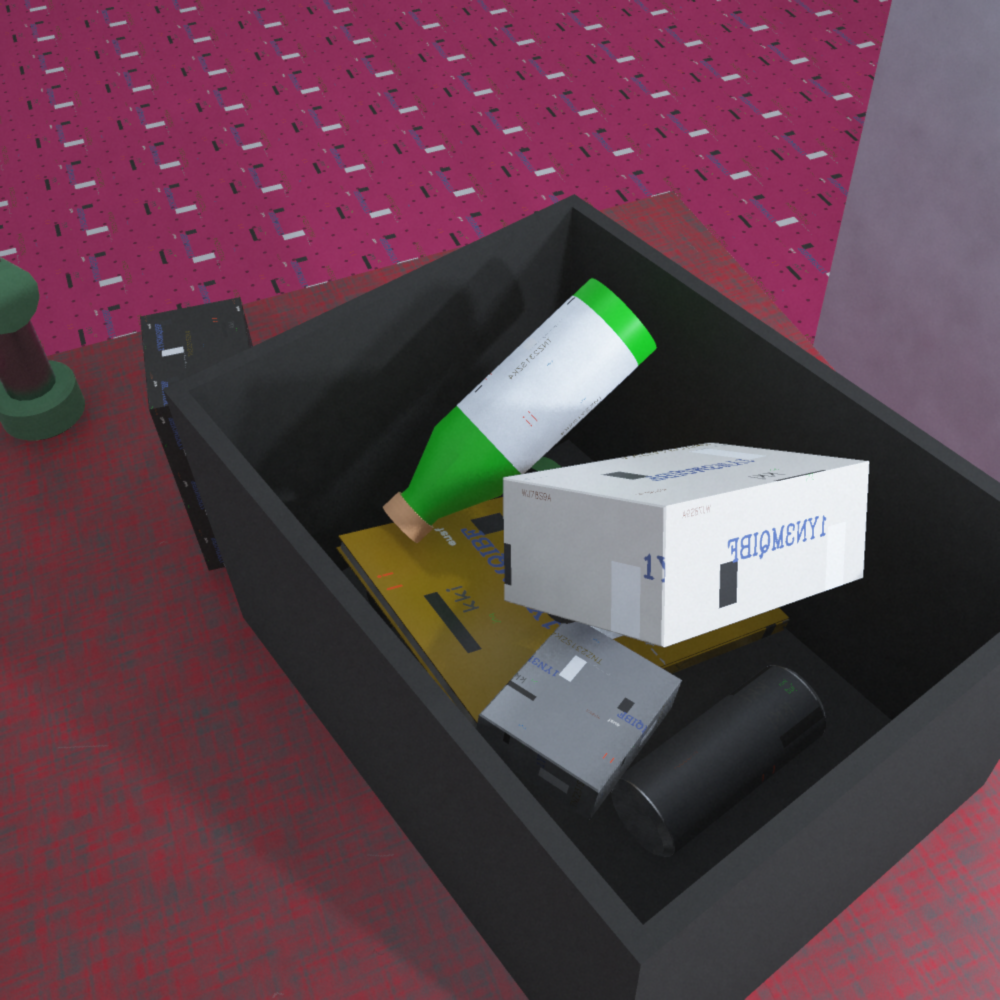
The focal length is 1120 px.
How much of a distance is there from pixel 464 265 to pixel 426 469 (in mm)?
141

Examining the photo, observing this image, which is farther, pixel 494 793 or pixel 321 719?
pixel 321 719

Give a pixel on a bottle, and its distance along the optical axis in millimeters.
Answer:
(523, 407), 636 millimeters

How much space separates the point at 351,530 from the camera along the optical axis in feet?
2.602

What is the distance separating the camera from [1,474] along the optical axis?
0.896 metres

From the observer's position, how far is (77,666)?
0.771 m

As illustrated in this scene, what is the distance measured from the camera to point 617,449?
33.03 inches

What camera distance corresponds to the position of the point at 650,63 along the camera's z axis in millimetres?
2637

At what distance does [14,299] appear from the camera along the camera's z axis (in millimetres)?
833

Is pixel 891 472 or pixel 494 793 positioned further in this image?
pixel 891 472

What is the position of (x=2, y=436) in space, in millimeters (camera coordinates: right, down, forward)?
(-411, -52, 925)

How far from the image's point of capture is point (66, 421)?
0.917 metres

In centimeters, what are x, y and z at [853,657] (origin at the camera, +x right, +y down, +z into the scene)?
(22.7, 10.1, 71.9)

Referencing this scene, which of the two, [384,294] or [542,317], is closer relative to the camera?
[384,294]

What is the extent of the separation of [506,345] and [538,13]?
2.338 m

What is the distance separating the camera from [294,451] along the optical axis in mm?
709

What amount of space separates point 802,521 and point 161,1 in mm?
2947

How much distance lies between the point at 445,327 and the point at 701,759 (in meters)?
0.313
